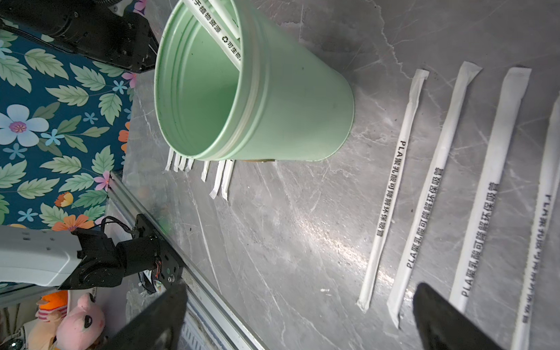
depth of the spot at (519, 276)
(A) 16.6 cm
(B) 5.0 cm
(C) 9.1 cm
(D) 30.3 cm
A
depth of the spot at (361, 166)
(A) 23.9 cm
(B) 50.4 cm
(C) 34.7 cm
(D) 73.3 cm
A
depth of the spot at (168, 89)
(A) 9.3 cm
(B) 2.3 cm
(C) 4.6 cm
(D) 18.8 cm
D
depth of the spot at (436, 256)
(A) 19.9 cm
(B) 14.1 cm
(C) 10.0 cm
A
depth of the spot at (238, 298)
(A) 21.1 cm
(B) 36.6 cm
B
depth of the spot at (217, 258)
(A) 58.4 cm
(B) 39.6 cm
B
